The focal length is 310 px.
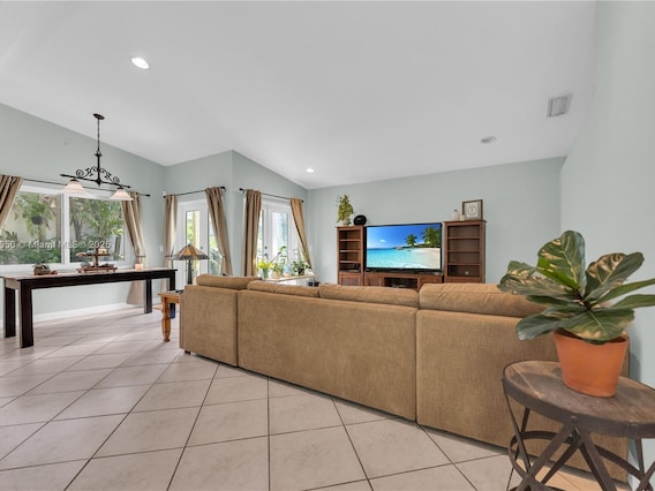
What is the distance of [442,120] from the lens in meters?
3.63

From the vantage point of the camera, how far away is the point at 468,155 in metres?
4.48

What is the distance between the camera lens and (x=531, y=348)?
148 cm

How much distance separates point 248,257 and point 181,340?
2.23 metres

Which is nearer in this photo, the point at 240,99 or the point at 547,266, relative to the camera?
the point at 547,266

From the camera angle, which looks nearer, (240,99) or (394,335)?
(394,335)

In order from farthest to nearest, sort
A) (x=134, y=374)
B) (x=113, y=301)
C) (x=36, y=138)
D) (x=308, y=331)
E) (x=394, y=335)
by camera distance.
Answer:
1. (x=113, y=301)
2. (x=36, y=138)
3. (x=134, y=374)
4. (x=308, y=331)
5. (x=394, y=335)

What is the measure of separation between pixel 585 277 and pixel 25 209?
604cm

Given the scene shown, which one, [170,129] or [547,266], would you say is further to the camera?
[170,129]

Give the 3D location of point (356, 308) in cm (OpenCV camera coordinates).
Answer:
(19, 41, 199)

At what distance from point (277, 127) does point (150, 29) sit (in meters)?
1.70

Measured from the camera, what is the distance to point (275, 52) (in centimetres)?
278

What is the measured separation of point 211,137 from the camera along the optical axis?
463cm

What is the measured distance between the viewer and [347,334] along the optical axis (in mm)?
2027

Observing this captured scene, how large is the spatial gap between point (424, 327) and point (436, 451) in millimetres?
636

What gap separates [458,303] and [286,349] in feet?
4.25

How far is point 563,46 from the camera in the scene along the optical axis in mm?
2448

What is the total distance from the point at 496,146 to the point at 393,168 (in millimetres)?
1572

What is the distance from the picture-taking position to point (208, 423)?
1911mm

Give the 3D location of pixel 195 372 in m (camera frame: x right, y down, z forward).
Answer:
(-1.12, 1.09, 2.65)

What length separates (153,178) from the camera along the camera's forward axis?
5.70 m

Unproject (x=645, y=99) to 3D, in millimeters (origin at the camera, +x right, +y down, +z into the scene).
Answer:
(1446, -664, 1379)

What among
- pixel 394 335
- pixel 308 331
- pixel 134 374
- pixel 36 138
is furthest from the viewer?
pixel 36 138
